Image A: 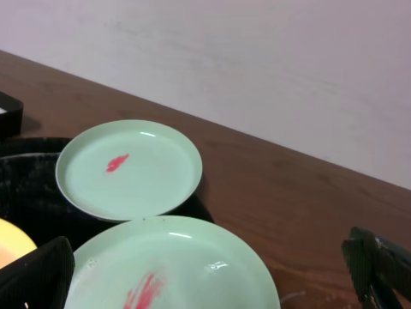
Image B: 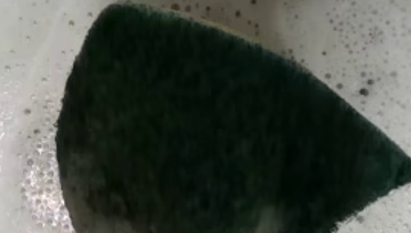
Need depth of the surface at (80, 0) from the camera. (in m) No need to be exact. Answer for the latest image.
0.15 m
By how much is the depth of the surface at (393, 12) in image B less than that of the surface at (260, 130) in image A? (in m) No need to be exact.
0.47 m
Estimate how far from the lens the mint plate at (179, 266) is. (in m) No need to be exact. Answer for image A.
0.28 m
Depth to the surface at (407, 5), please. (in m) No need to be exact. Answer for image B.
0.16 m
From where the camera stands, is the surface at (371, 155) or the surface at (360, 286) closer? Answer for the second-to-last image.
the surface at (360, 286)
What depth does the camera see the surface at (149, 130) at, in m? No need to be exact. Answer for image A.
0.43 m
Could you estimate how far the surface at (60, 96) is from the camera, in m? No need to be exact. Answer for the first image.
0.57 m
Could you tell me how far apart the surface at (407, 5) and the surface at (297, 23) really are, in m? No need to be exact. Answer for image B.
0.04 m
